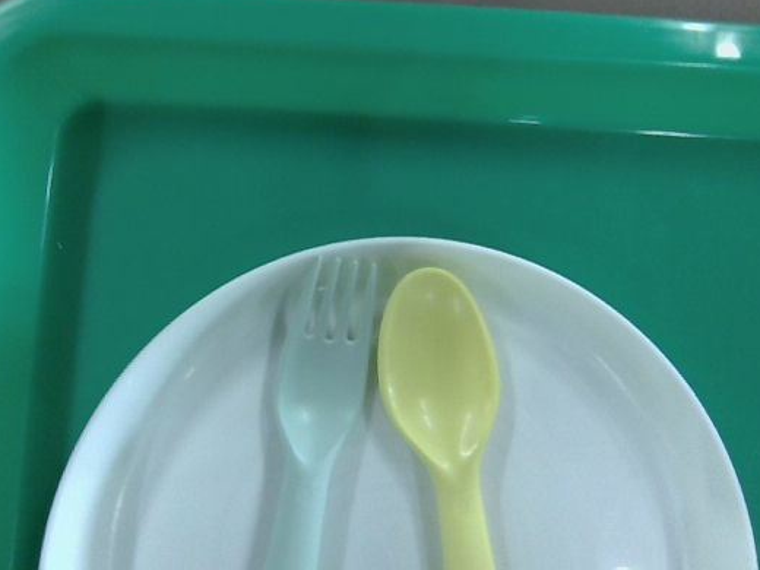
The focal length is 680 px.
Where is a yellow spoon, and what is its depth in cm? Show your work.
Position in the image: (439, 371)
Edge pixels: (439, 269), (439, 512)
Size in the image = 512 − 269 = 243 px
Actual size ≈ 6.6 cm
Distance = focal length × actual size / size in the image = 680 × 6.6 / 243 = 18.5 cm
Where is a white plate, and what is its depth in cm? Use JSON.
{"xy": [608, 471], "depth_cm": 19.6}
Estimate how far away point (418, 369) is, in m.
0.189
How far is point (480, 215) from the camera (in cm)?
20.9
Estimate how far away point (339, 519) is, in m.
0.194
